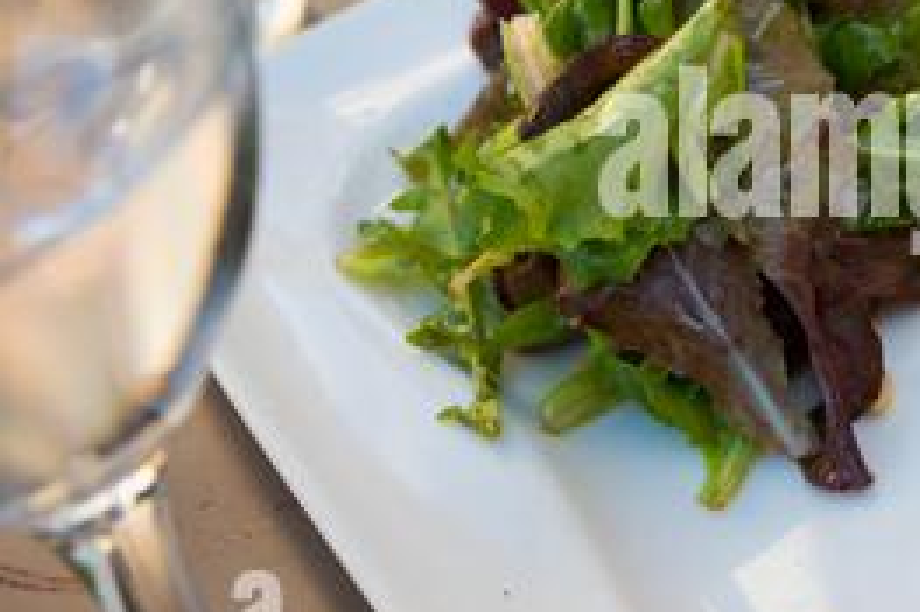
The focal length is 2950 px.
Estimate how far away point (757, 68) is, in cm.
53.1
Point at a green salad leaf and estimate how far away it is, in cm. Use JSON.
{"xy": [585, 152], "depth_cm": 50.9}
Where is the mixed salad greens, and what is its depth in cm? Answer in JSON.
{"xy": [753, 15], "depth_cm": 53.7}
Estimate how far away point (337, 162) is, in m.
0.579
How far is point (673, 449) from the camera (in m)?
0.524
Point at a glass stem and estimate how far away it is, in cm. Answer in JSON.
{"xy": [145, 582], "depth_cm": 43.9}
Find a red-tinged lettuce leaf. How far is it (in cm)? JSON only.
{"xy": [837, 323], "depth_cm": 52.1}
